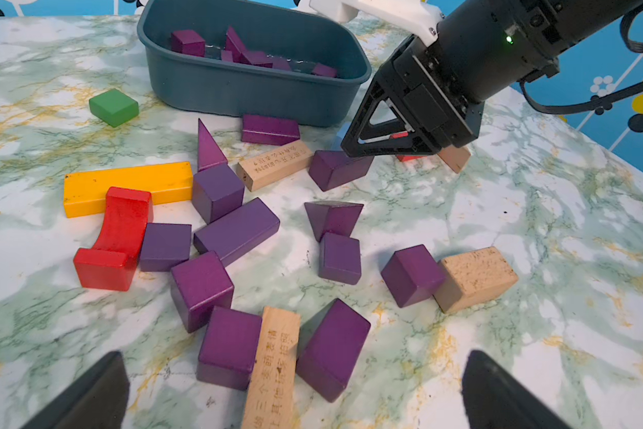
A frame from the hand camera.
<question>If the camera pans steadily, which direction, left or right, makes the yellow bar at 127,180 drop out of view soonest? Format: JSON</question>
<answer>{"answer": "right"}</answer>
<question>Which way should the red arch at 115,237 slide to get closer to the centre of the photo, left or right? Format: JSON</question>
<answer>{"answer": "right"}</answer>
